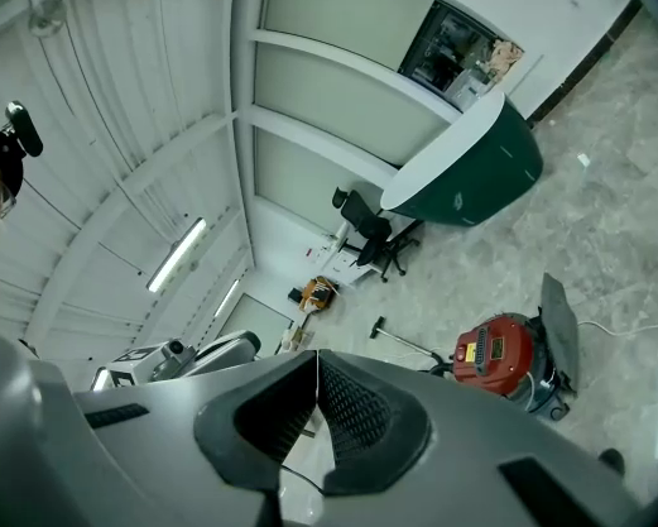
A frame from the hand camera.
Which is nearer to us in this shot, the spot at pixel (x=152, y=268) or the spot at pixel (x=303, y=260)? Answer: spot at pixel (x=152, y=268)
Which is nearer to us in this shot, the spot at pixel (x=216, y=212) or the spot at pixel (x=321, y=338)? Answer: spot at pixel (x=216, y=212)
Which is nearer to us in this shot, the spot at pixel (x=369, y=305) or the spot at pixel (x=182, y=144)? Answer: spot at pixel (x=182, y=144)
